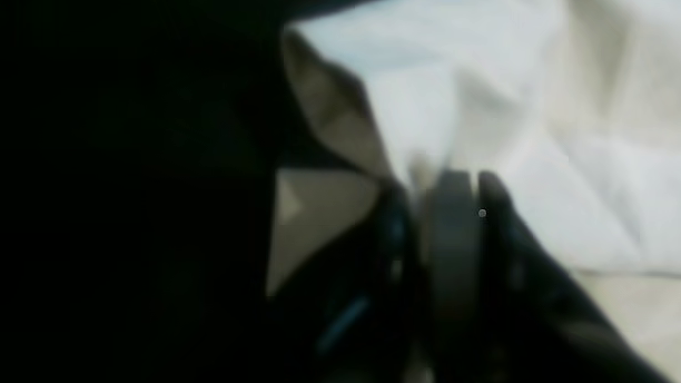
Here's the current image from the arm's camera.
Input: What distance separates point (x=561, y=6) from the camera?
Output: 13.1 cm
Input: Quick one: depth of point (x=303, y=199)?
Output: 13.9 cm
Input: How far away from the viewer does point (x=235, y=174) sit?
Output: 14.0 cm
